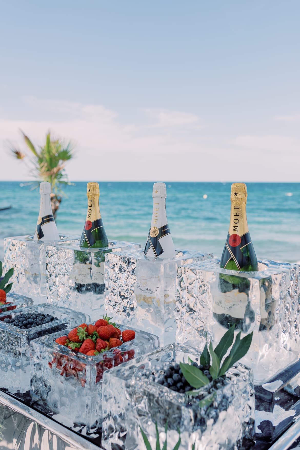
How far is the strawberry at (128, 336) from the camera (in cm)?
81.3
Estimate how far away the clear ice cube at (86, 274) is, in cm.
117.3
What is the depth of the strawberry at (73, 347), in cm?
75.3
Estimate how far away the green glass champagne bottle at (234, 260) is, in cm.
86.9
